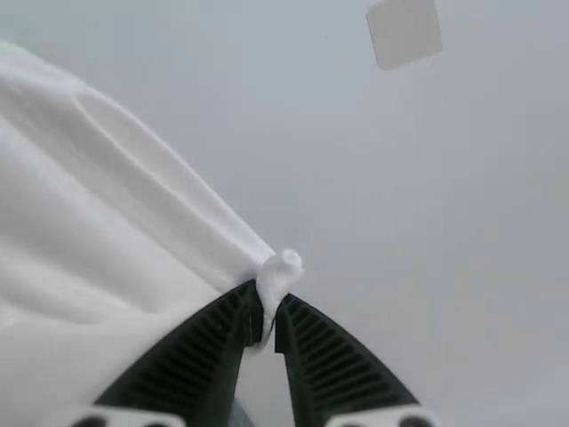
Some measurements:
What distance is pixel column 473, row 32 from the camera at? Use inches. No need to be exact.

14 in

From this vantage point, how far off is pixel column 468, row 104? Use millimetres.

365 mm

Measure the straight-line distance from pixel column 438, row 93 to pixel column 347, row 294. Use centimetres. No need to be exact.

21 cm

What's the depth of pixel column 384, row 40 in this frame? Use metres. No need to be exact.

0.35 m

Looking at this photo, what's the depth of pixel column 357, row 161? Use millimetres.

372 mm

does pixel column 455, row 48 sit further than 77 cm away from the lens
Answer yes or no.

No

